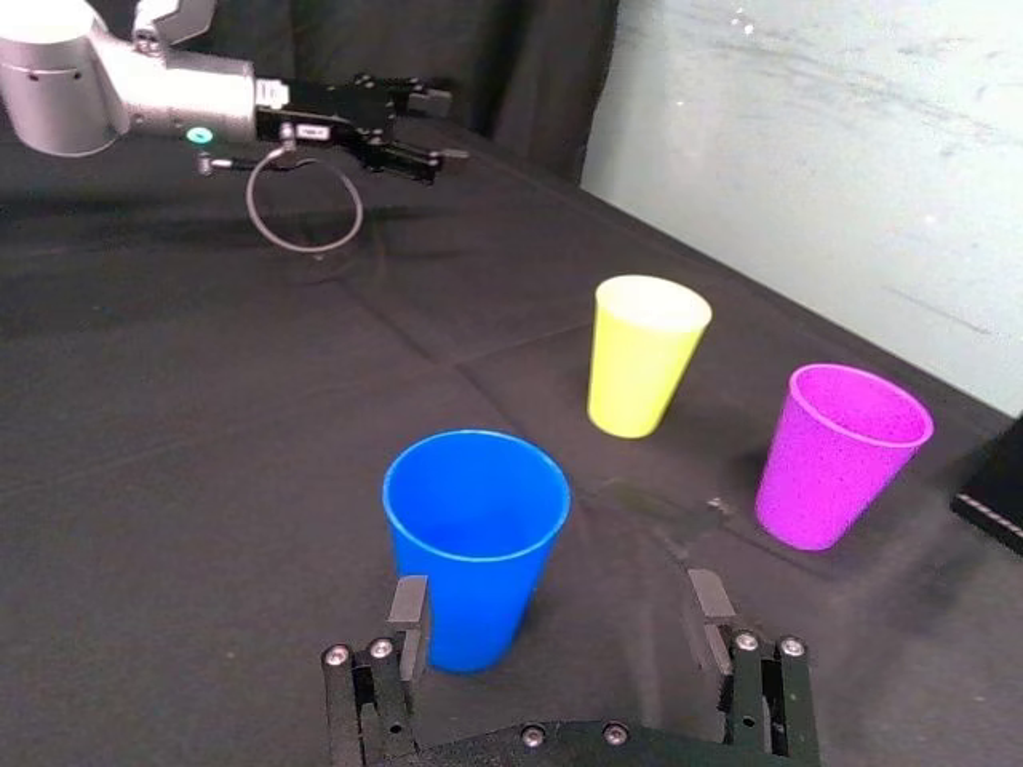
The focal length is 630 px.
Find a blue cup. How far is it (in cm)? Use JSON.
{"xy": [477, 542], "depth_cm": 27.3}
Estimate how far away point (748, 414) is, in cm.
41.7
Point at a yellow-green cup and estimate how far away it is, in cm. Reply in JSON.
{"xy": [643, 353], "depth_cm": 33.6}
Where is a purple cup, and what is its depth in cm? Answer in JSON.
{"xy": [838, 451], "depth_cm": 28.0}
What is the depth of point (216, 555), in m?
0.28
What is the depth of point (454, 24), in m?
0.86
